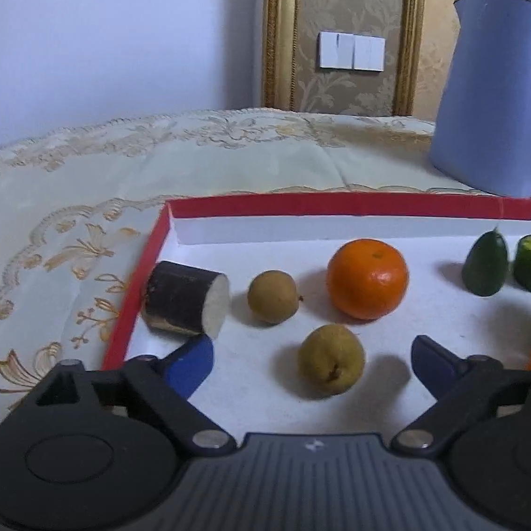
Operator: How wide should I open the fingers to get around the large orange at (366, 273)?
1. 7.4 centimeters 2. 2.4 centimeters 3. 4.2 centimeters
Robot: 3
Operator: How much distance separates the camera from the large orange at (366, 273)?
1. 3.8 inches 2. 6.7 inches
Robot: 2
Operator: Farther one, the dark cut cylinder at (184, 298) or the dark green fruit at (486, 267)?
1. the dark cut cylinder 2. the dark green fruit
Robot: 2
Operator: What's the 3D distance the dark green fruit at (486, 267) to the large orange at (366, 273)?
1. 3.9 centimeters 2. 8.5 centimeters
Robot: 2
